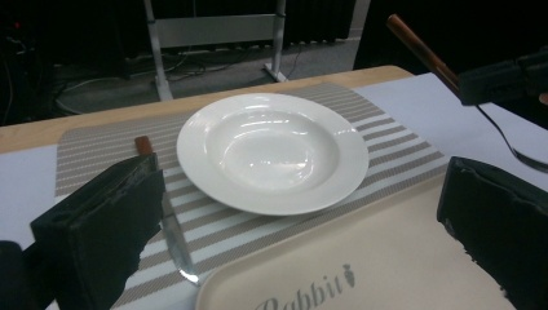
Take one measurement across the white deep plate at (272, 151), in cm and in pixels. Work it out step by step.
Physical size ≈ 20.6 cm
Edges: (177, 154), (367, 154)
Size in pixels = 367 - 177 = 190 px
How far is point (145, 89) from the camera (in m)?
1.711
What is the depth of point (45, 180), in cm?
29.4
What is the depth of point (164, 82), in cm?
166.9
